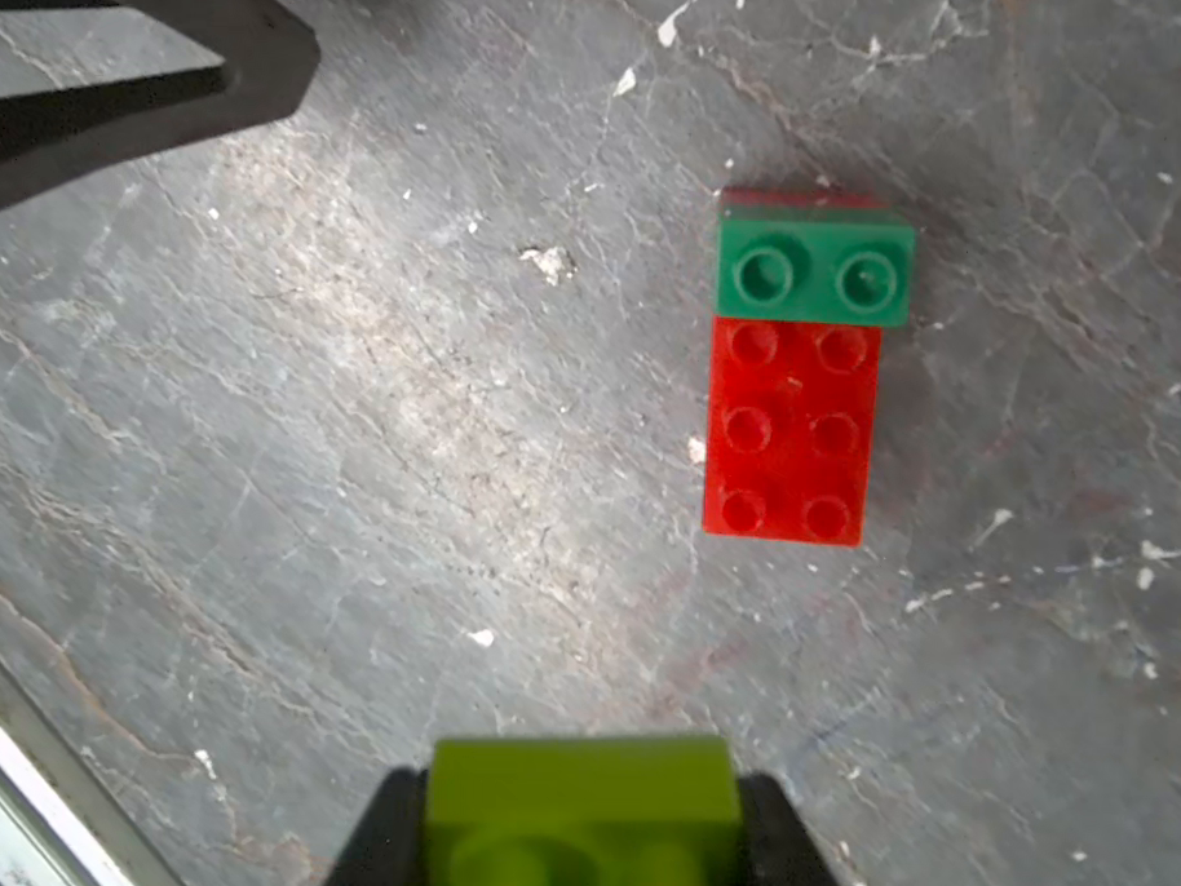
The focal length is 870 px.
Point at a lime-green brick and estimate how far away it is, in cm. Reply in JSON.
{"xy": [584, 881], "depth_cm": 8.6}
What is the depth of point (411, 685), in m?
0.22
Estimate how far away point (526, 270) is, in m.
0.19
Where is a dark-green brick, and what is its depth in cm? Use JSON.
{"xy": [818, 269], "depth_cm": 14.3}
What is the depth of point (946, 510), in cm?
18.9
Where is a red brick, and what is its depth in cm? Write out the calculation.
Pixel: (790, 433)
Edge pixels: (708, 426), (870, 437)
Apparent size = √((870 - 708)² + (437 - 426)²) = 162 px
Actual size ≈ 3.0 cm
Depth = focal length × actual size / apparent size = 870 × 3.0 / 162 = 16.1 cm
